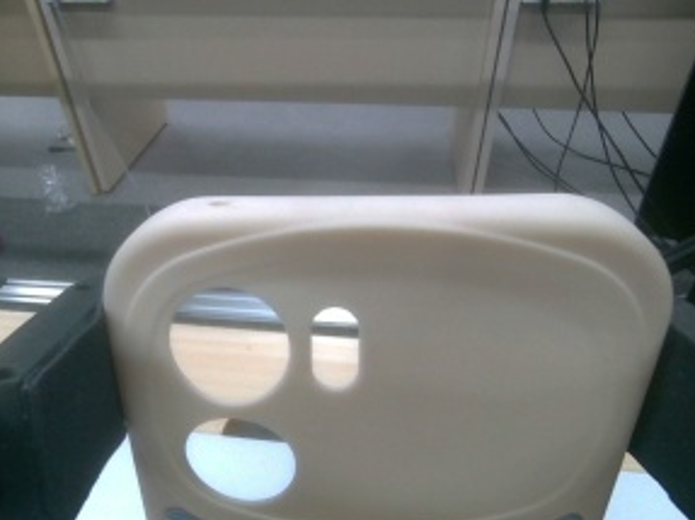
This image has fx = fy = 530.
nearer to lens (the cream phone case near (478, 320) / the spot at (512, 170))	cream phone case near (478, 320)
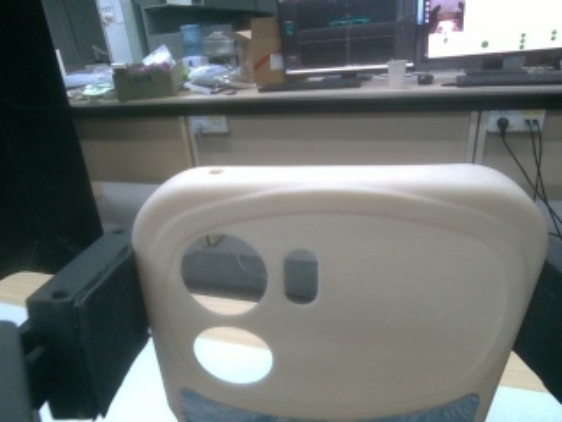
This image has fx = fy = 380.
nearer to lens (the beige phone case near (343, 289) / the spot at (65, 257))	beige phone case near (343, 289)
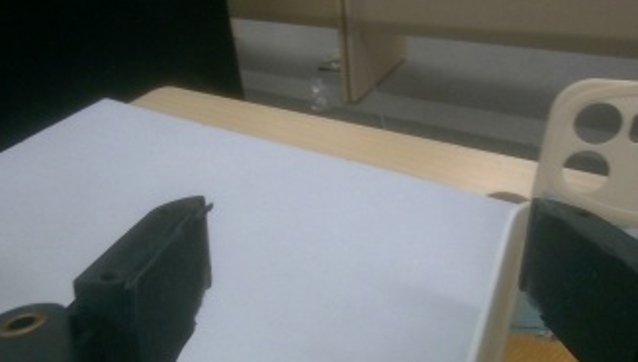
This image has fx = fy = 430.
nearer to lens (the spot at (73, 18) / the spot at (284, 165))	spot at (284, 165)
